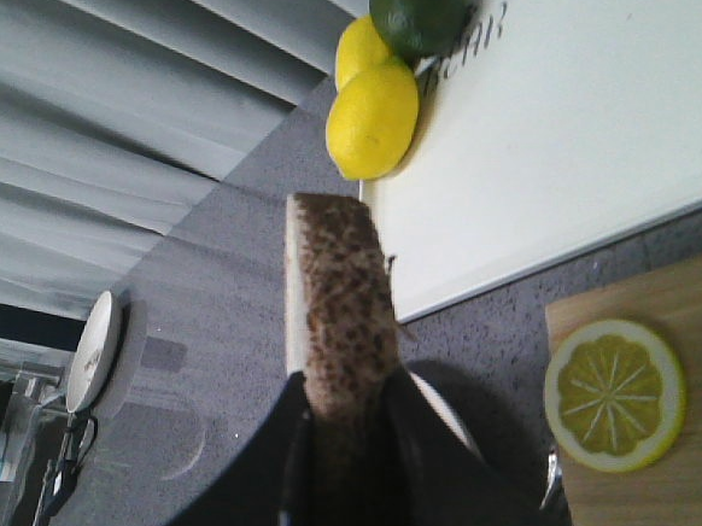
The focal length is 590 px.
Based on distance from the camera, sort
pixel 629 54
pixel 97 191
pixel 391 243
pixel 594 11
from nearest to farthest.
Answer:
pixel 629 54 < pixel 594 11 < pixel 391 243 < pixel 97 191

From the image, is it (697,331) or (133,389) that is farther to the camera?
(133,389)

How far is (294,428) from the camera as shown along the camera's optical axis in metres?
0.089

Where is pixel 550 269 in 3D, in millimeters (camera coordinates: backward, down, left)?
(-299, 3, -100)

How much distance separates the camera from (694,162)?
252mm

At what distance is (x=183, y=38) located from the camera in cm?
59.6

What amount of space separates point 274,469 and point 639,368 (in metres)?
0.189

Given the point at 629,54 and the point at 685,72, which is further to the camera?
the point at 629,54

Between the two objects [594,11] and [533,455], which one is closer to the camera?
[533,455]

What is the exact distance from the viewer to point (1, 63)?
63.0cm

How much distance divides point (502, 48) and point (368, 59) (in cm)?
10.0

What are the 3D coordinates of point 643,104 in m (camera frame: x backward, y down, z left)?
(-0.283, -0.075, -0.138)

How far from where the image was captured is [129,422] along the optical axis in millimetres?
803

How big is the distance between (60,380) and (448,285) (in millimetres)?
1224

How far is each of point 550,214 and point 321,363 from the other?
0.773ft

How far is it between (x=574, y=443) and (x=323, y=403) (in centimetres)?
17.5

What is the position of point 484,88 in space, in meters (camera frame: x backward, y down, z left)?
(-0.386, -0.113, -0.086)

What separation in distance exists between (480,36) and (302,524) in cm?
39.3

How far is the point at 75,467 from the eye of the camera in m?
0.959

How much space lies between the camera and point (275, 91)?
0.658m

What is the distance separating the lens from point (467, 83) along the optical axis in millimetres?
403

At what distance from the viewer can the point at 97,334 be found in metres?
1.073

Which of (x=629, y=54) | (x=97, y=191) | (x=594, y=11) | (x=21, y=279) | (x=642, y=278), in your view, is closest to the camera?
(x=642, y=278)
